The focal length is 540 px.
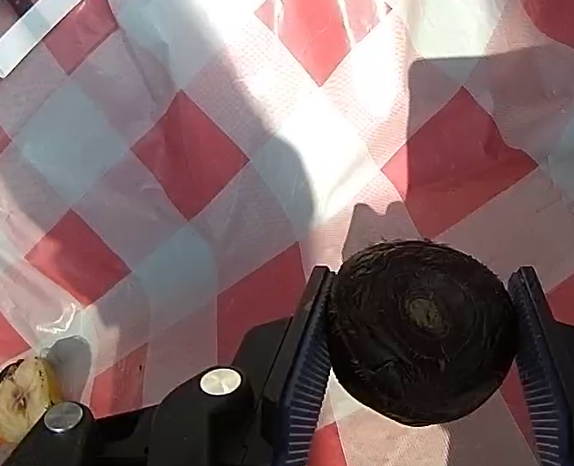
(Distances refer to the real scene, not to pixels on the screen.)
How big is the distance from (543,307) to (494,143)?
135mm

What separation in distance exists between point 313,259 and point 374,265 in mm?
141

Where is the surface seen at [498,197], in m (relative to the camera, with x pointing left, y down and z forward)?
(-0.083, -0.013, 0.200)

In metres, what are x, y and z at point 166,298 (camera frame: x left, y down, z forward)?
(0.074, 0.041, 0.318)

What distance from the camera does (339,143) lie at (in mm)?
266

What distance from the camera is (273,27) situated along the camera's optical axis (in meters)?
0.26

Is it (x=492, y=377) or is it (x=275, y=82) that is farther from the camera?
(x=275, y=82)

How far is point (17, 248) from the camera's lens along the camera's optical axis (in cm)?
32.8

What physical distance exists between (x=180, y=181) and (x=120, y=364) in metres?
0.12

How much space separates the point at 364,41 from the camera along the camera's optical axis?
0.24m

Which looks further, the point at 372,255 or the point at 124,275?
the point at 124,275

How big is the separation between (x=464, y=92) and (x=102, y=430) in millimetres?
198

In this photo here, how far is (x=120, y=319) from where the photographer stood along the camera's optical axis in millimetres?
337

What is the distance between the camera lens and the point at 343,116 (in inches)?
10.29

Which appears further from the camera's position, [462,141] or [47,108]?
[47,108]

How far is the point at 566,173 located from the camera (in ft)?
0.59

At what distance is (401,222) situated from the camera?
0.23m

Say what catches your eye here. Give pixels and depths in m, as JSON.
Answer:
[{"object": "dark brown round fruit", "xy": [420, 330], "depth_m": 0.101}, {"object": "cut half fruit", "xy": [20, 399], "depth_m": 0.309}]
